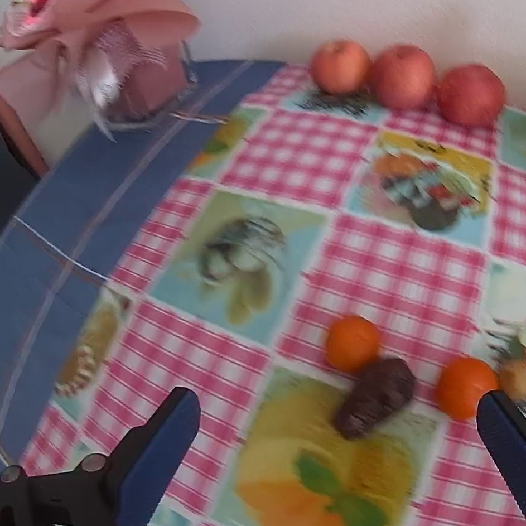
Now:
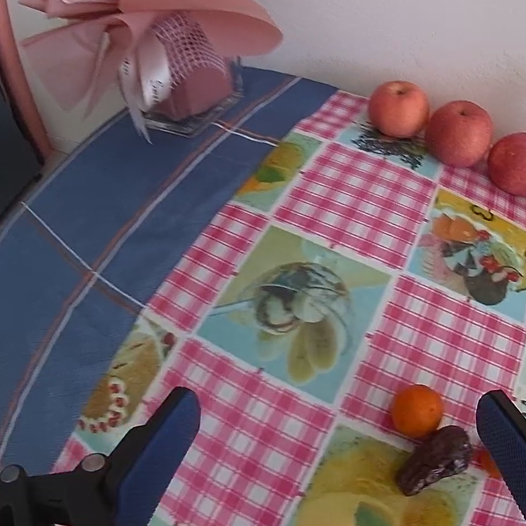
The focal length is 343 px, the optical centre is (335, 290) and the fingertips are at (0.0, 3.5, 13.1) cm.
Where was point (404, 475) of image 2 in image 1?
[340, 415]
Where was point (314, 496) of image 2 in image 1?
[254, 442]
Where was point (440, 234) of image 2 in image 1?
[382, 171]
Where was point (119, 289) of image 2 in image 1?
[90, 269]
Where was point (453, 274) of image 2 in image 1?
[396, 206]
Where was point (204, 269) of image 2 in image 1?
[157, 238]
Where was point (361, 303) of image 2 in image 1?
[297, 245]
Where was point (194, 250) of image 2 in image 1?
[149, 224]
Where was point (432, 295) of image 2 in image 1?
[373, 229]
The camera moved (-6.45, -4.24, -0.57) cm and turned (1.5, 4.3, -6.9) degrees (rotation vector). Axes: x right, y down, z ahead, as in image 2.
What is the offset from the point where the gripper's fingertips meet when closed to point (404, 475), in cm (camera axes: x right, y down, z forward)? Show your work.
Match in image 1: (340, 415)
Lens distortion: too large to triangulate
Depth by eye ≈ 19.0 cm
Right of the camera ≈ 4.3 cm
Down from the camera ≈ 11.6 cm
From the fingertips = (right, down, depth) − fingertips = (4.3, 11.6, 19.0) − (0.0, 3.5, 13.1) = (4.3, 8.1, 5.9) cm
Would the fingertips close on that exact spot? no
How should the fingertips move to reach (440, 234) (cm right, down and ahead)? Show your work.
Match in image 1: (382, 171)
Lens distortion: small
Corrected for the turn = (382, 171) rotated by (-1.5, -4.3, 6.9) degrees = (369, 187)
Shift in x = 369 − 440 = -71 px
Pixels from centre = 369 − 335 = 34 px
Depth = (focal length × move right − pixels from centre × move ahead) / shift = (343 × (-6.45) − 34 × (-0.57)) / (-71) = (-2212.35 − (-19.38)) / (-71) = -2192.97 / (-71) = 30.9 cm
Right of the camera ≈ 9.9 cm
Down from the camera ≈ -5.3 cm
From the fingertips = (right, down, depth) − fingertips = (9.9, -5.3, 30.9) − (0.0, 3.5, 13.1) = (9.9, -8.8, 17.8) cm
Would the fingertips close on that exact spot? no
